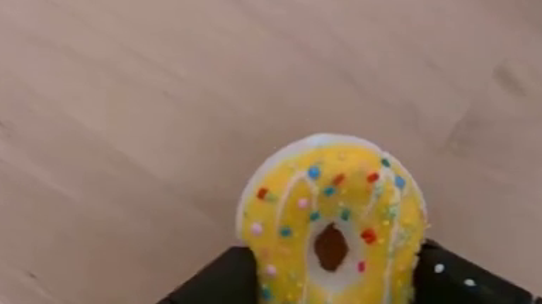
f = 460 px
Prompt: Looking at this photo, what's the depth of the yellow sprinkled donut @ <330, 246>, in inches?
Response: Approximately 3.8 in

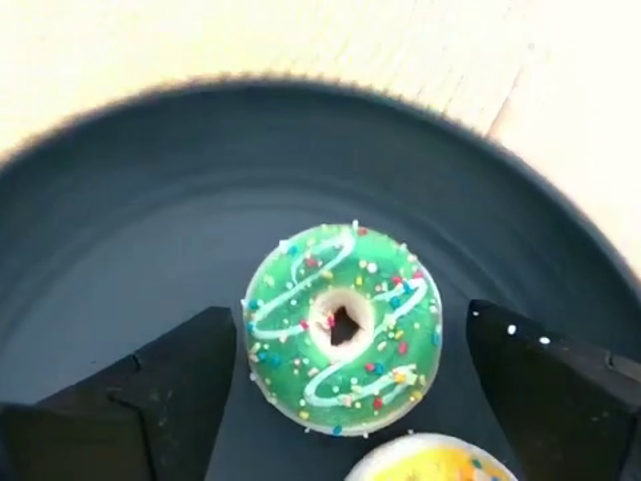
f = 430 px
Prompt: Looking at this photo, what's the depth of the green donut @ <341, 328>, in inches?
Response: Approximately 4.6 in

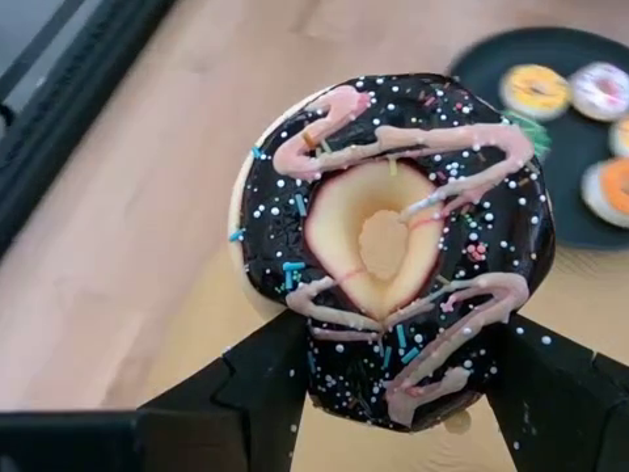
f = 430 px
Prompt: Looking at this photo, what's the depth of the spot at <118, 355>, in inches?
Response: Approximately 10.6 in

